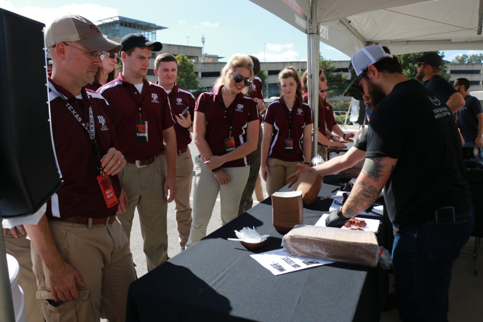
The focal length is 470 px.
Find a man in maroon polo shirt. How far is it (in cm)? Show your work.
Position in the image: (144, 145)
Edges: (132, 35), (155, 267)
Apparent size = √((155 - 132)² + (267 - 35)²) = 233 px
Real size ≈ 127.5 cm
Distance = focal length × real size / apparent size = 470 × 127.5 / 233 = 257.2 cm
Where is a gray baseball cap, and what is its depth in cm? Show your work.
Position in the image: (79, 34)
Edges: (47, 27), (121, 46)
Apparent size = √((121 - 47)² + (46 - 27)²) = 76 px
Real size ≈ 27.6 cm
Distance = focal length × real size / apparent size = 470 × 27.6 / 76 = 170.7 cm
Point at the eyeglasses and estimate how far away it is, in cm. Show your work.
Position in the image: (92, 53)
Edges: (62, 42), (100, 55)
Apparent size = √((100 - 62)² + (55 - 42)²) = 40 px
Real size ≈ 15.1 cm
Distance = focal length × real size / apparent size = 470 × 15.1 / 40 = 177.4 cm
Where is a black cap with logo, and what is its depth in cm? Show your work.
Position in the image: (138, 42)
Edges: (120, 40), (162, 45)
Apparent size = √((162 - 120)² + (45 - 40)²) = 42 px
Real size ≈ 22.7 cm
Distance = focal length × real size / apparent size = 470 × 22.7 / 42 = 254.0 cm
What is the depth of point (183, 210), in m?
3.551
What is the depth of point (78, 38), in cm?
169.7
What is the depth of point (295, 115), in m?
3.461
